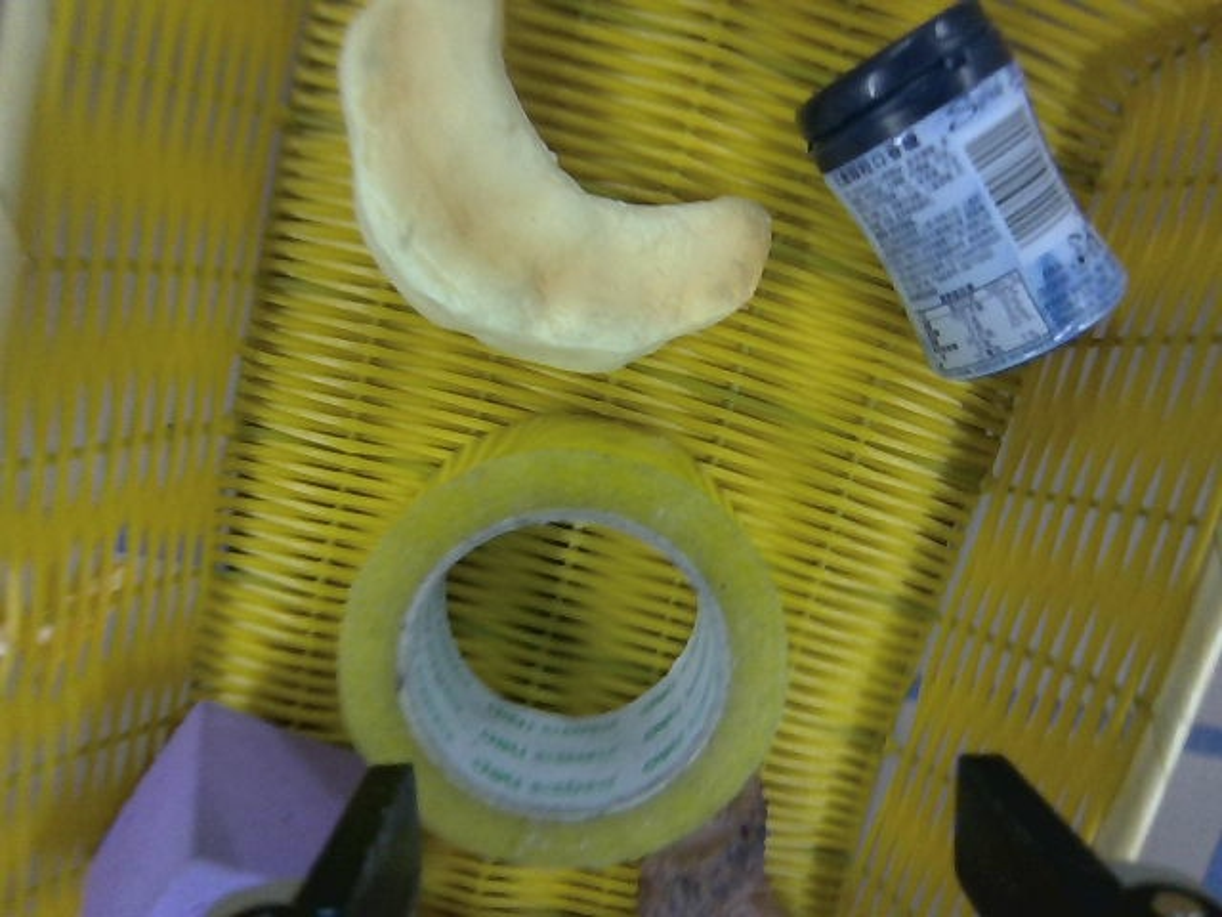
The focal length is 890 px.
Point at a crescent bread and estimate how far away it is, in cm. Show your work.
Pixel: (537, 230)
Edges: (340, 62), (685, 334)
Size in pixels = √((685 − 340)² + (334 − 62)²) = 439 px
Actual size ≈ 10.0 cm
Distance = focal length × actual size / size in pixels = 890 × 10.0 / 439 = 20.3 cm
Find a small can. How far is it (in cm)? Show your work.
Pixel: (965, 191)
Edges: (881, 51), (1053, 349)
Size in pixels = √((1053 − 881)² + (349 − 51)²) = 344 px
Actual size ≈ 7.7 cm
Distance = focal length × actual size / size in pixels = 890 × 7.7 / 344 = 19.9 cm
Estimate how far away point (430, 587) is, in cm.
21.6
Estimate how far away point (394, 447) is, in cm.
25.8
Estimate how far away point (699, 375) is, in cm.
25.6
